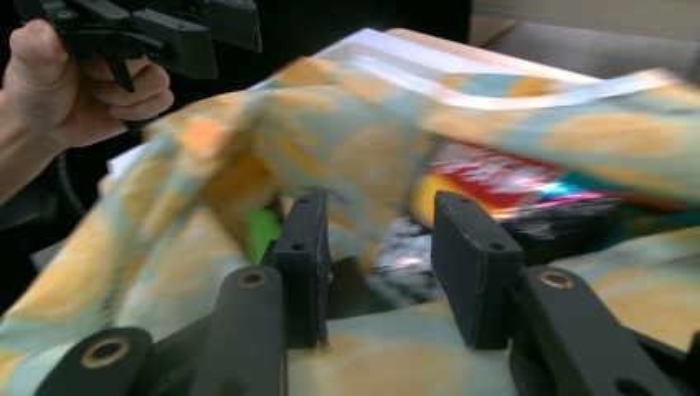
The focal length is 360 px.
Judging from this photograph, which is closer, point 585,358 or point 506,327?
point 585,358

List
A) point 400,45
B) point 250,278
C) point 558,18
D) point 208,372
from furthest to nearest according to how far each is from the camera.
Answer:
point 558,18
point 400,45
point 250,278
point 208,372

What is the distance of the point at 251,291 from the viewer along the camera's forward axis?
6.5cm

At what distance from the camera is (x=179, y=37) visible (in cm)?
18.6

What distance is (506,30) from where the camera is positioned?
1809 mm

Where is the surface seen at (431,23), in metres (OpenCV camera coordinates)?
(0.313, -0.661, 1.346)

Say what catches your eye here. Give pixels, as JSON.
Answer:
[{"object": "bag", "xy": [273, 165]}]

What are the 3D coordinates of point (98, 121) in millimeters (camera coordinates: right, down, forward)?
(-177, -55, 251)

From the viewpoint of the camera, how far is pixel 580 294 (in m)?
0.065

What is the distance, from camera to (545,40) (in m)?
1.644

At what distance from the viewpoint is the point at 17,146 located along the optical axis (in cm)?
25.5

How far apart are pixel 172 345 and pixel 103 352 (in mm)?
10

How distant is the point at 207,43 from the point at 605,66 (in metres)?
1.700

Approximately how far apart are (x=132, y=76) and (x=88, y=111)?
4.5cm

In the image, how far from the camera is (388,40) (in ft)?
2.015

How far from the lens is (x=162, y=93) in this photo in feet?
0.827

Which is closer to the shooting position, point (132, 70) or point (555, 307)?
point (555, 307)

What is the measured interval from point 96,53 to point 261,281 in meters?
0.209
